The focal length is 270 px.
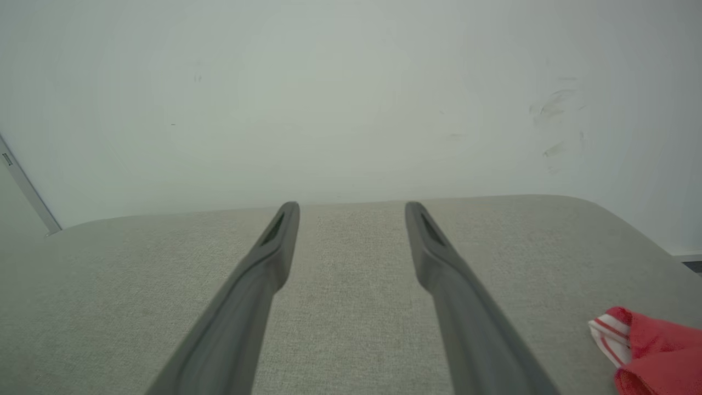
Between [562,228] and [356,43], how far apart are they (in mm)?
469

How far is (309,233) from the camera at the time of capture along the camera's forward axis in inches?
15.92

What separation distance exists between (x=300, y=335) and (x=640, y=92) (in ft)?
2.407

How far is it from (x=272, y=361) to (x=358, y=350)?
75 millimetres

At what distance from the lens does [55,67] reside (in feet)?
2.042

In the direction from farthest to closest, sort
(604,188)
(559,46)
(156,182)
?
(156,182), (604,188), (559,46)

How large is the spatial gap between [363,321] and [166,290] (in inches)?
9.77

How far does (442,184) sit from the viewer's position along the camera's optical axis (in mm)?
620

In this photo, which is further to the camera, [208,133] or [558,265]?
[208,133]

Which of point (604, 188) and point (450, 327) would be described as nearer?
point (450, 327)

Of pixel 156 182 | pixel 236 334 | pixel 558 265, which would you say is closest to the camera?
pixel 236 334

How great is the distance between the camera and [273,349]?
0.238 m

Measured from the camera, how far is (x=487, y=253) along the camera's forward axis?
320 mm

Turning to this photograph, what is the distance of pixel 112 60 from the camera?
23.52 inches

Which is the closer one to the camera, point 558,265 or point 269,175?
point 558,265

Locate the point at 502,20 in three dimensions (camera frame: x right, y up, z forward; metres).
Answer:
(0.277, 0.316, 0.474)

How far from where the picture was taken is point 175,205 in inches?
29.34

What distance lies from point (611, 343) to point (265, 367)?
28.7 cm

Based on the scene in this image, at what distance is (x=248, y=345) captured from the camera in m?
0.061

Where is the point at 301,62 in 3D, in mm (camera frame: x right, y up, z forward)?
(-97, 270, 550)

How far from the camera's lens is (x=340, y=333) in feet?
0.804

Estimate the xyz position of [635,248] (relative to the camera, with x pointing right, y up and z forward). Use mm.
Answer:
(351, -67, 311)

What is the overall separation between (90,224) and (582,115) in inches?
42.40
